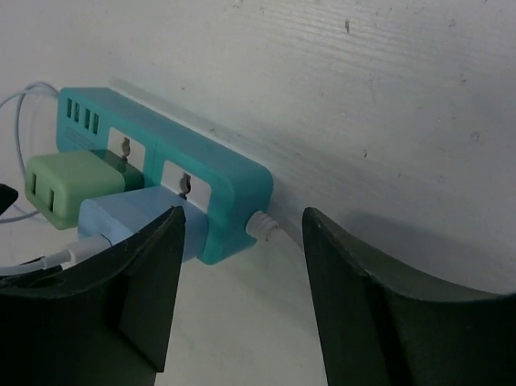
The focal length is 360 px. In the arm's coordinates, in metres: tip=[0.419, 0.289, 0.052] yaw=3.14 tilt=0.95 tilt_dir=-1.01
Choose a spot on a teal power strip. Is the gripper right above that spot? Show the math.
Teal power strip: at (230, 185)
Going straight down, the gripper lands at: (289, 201)
Gap right in the image: about -0.013 m
Gap up in the image: about 0.010 m
Image right, in the arm's axes = (cos(yaw), sin(yaw)) = (cos(3.14), sin(3.14)) = (-1.000, 0.002)
Image up, in the arm's axes = (-sin(yaw), cos(yaw)) = (-0.002, -1.000)
Move = gap right * image right + gap up * image up = -0.013 * (-1.000, 0.002) + 0.010 * (-0.002, -1.000) = (0.013, -0.010) m
New position = tip + move = (0.419, 0.289) + (0.013, -0.010) = (0.432, 0.279) m
Distance to move = sqrt(0.013^2 + (-0.010)^2) = 0.016 m
Lined up (within 0.02 m)? 0.016 < 0.02, so yes
